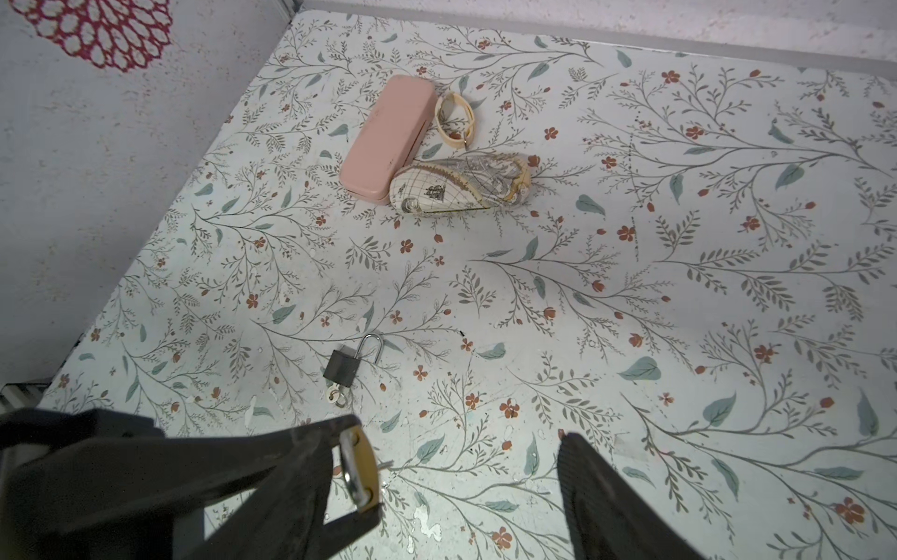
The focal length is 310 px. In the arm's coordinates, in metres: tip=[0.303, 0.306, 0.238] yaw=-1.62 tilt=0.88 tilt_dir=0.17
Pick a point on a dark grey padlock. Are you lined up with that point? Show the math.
Dark grey padlock: at (342, 366)
Spot straight below the gripper: (502, 420)
Offset right in the picture ≈ -0.163 m
Offset up in the picture ≈ 0.049 m
Picture right, in the arm's axes = (cos(yaw), sin(yaw)) = (cos(-1.62), sin(-1.62)) = (-0.049, -0.999)
Picture up, in the arm's axes = (-sin(yaw), cos(yaw)) = (0.999, -0.049)
Move = offset right * picture right + offset up * picture up = -0.163 * (-0.049, -0.999) + 0.049 * (0.999, -0.049) = (0.057, 0.160) m
Goal = tip + move = (0.303, 0.306) + (0.057, 0.160) = (0.360, 0.466) m
Distance to move = sqrt(0.057^2 + 0.160^2) = 0.170 m
Lined up (within 0.02 m)? 0.170 >= 0.02, so no
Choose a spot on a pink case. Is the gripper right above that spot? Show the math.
Pink case: at (387, 145)
Spot straight below the gripper: (502, 420)
Offset right in the picture ≈ -0.114 m
Offset up in the picture ≈ 0.290 m
Picture right, in the arm's axes = (cos(yaw), sin(yaw)) = (cos(-1.62), sin(-1.62)) = (-0.049, -0.999)
Picture up, in the arm's axes = (-sin(yaw), cos(yaw)) = (0.999, -0.049)
Move = offset right * picture right + offset up * picture up = -0.114 * (-0.049, -0.999) + 0.290 * (0.999, -0.049) = (0.295, 0.100) m
Goal = tip + move = (0.303, 0.306) + (0.295, 0.100) = (0.598, 0.406) m
Distance to move = sqrt(0.295^2 + 0.100^2) = 0.311 m
Lined up (within 0.02 m)? 0.311 >= 0.02, so no
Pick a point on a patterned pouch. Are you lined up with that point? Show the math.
Patterned pouch: at (461, 184)
Spot straight below the gripper: (502, 420)
Offset right in the picture ≈ -0.023 m
Offset up in the picture ≈ 0.217 m
Picture right, in the arm's axes = (cos(yaw), sin(yaw)) = (cos(-1.62), sin(-1.62)) = (-0.049, -0.999)
Picture up, in the arm's axes = (-sin(yaw), cos(yaw)) = (0.999, -0.049)
Move = offset right * picture right + offset up * picture up = -0.023 * (-0.049, -0.999) + 0.217 * (0.999, -0.049) = (0.218, 0.012) m
Goal = tip + move = (0.303, 0.306) + (0.218, 0.012) = (0.521, 0.318) m
Distance to move = sqrt(0.218^2 + 0.012^2) = 0.218 m
Lined up (within 0.02 m)? 0.218 >= 0.02, so no
